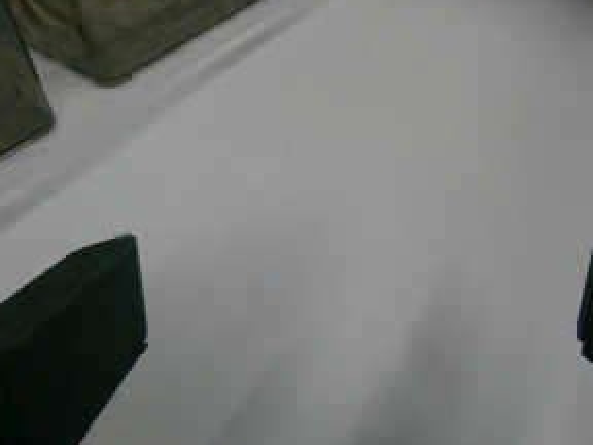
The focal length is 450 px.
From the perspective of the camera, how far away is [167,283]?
155 mm

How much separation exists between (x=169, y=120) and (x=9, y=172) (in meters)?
0.067

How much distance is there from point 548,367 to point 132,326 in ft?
0.429

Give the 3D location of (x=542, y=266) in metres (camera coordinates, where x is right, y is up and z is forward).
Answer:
(0.096, -0.017, 0.168)

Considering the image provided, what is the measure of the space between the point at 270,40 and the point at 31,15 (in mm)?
118

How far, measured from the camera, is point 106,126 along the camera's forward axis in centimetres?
20.3

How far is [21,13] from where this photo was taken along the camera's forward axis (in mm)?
217

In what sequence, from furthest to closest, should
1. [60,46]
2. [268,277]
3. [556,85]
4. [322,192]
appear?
[556,85]
[60,46]
[322,192]
[268,277]

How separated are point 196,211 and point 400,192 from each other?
0.277 feet

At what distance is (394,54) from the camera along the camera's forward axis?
26.0 centimetres

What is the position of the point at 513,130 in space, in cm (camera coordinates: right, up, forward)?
(11.1, 4.7, 22.2)

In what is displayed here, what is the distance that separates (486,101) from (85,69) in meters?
0.205

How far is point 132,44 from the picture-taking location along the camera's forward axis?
0.215m

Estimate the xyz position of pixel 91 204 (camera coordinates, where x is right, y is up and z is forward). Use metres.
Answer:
(-0.078, 0.007, 0.175)

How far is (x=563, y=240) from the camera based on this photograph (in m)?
0.178

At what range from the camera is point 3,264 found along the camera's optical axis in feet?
0.514

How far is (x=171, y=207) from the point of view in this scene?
0.177 meters

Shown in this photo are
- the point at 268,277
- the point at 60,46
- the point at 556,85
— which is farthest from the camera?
the point at 556,85

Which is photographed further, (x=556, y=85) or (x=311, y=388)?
(x=556, y=85)

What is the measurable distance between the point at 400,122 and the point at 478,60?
8.6cm

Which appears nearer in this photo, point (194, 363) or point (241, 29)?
point (194, 363)

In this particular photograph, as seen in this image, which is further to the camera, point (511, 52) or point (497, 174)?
point (511, 52)

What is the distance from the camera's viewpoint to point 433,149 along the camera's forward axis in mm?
208
